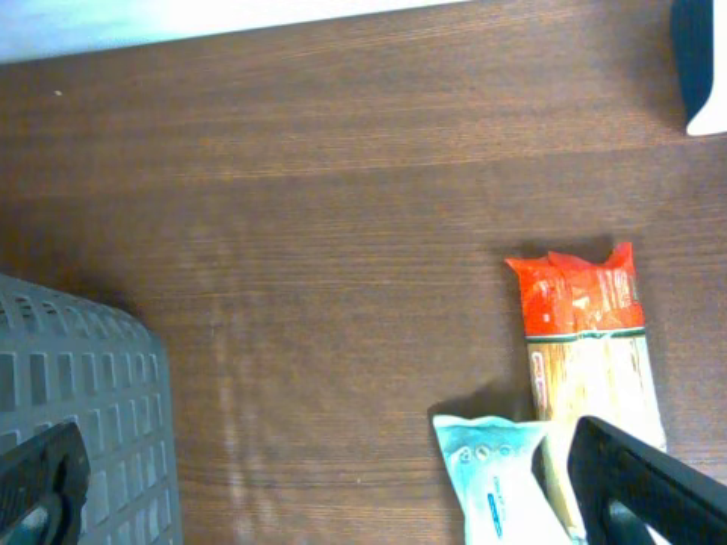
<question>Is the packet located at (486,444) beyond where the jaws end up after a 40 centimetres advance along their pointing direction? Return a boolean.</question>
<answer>false</answer>
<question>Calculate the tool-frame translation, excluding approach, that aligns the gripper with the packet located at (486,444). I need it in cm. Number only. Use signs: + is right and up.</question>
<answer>(11.6, -20.4)</answer>
